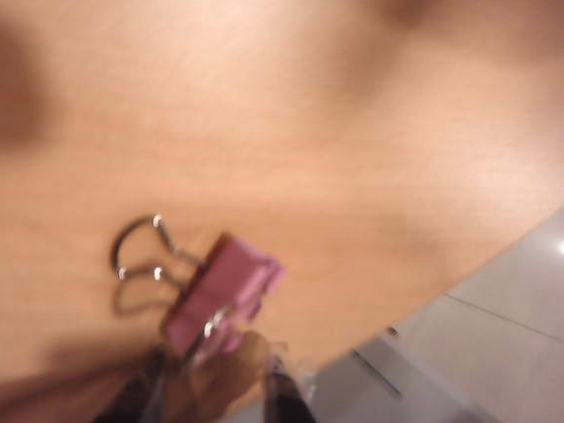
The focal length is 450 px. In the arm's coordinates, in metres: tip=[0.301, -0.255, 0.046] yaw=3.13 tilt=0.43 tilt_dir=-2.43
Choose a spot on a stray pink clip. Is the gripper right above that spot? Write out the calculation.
Stray pink clip: at (222, 290)
Spot straight below the gripper: (203, 340)
Error right in the image ≈ 0.004 m
Error up in the image ≈ 0.014 m
Image right, in the arm's axes = (cos(yaw), sin(yaw)) = (cos(3.13), sin(3.13)) = (-1.000, 0.012)
Image up, in the arm's axes = (-sin(yaw), cos(yaw)) = (-0.012, -1.000)
Move = error right × image right + error up × image up = 0.004 × (-1.000, 0.012) + 0.014 × (-0.012, -1.000) = (-0.004, -0.014) m
Target = tip + move = (0.301, -0.255) + (-0.004, -0.014) = (0.297, -0.269) m
Distance to move = √((-0.004)² + (-0.014)²) = 0.015 m
Lined up (within 0.02 m)? 0.015 < 0.02, so yes
